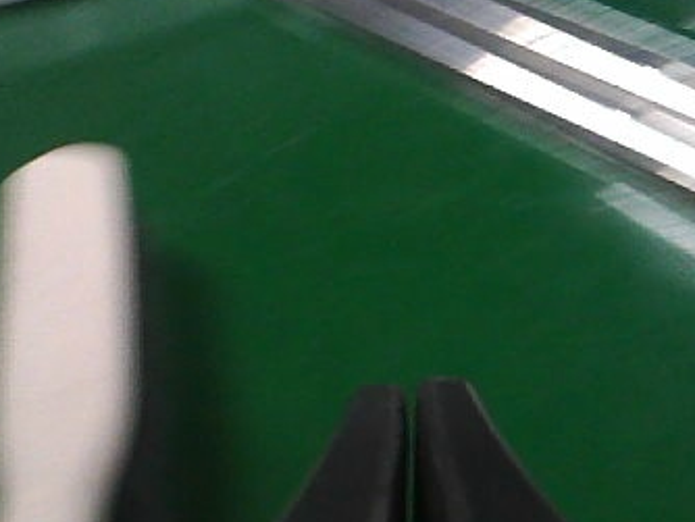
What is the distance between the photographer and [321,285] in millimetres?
396

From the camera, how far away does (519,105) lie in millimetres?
472

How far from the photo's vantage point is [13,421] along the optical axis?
0.285 meters

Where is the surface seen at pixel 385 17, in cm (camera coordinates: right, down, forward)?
(2.0, -12.9, 53.8)

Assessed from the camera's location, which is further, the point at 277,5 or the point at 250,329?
the point at 277,5

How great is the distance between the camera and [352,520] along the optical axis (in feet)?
0.317

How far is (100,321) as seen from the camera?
317mm

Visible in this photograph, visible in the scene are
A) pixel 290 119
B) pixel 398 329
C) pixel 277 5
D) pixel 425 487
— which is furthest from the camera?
pixel 277 5

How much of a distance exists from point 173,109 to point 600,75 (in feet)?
0.669

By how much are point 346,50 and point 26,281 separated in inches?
9.51

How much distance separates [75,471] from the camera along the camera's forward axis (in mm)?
273

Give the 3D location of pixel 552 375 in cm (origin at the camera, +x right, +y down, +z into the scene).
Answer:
(7.1, 3.9, 35.5)

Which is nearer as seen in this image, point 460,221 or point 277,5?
point 460,221

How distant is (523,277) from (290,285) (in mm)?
89

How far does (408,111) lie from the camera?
0.473 m

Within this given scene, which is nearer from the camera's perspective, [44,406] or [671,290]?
[44,406]

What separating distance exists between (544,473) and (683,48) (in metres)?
0.263

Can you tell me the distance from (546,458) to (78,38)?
13.46 inches

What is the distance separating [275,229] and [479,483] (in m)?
0.324

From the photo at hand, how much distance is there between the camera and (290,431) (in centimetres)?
34.8

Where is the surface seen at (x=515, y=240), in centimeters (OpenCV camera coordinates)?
(6.6, -0.8, 40.5)

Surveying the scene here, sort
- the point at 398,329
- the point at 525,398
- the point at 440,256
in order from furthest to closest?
the point at 440,256 > the point at 398,329 > the point at 525,398

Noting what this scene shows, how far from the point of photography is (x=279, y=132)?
1.538 feet
